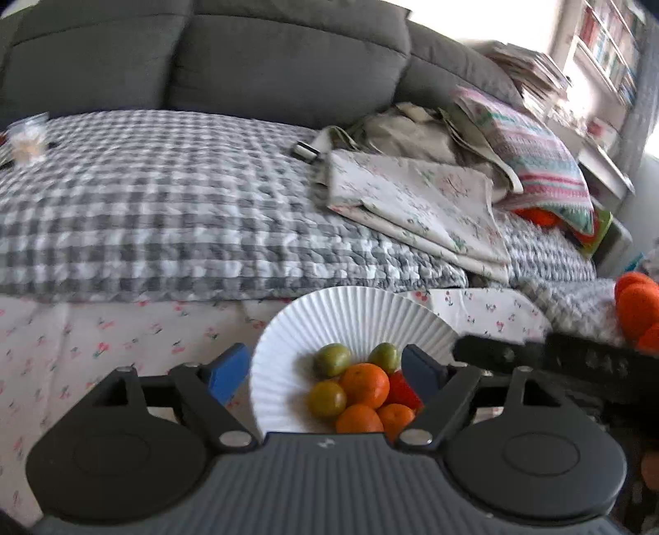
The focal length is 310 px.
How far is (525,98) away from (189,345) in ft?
4.256

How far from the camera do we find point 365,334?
0.288 m

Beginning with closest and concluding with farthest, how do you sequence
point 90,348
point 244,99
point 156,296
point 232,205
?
point 90,348 → point 156,296 → point 232,205 → point 244,99

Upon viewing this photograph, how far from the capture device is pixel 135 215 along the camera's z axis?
0.877ft

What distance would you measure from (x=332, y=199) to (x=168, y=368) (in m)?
0.258

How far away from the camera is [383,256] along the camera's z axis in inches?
14.20

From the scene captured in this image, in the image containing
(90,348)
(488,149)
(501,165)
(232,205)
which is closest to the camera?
(90,348)

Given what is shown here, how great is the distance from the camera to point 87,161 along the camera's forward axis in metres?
0.312

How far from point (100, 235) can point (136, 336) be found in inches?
4.36

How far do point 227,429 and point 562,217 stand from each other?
78.6cm

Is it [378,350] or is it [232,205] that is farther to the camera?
[232,205]

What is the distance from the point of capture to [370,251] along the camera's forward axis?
358mm

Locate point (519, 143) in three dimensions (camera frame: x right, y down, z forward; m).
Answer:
(0.423, -0.290, 0.523)

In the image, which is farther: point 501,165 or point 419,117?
point 419,117

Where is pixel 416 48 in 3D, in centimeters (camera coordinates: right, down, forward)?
(26.8, -67.2, 69.1)

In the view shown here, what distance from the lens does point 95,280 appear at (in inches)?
9.40

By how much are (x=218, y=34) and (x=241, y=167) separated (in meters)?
0.473

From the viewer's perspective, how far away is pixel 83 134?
15.78 inches

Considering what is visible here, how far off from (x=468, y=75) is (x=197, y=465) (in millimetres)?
1081

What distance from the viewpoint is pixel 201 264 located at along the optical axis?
281 mm

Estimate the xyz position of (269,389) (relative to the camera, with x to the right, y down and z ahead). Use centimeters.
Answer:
(-4.0, 8.1, 20.8)

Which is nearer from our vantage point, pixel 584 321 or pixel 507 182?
pixel 584 321

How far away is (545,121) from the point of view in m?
1.071
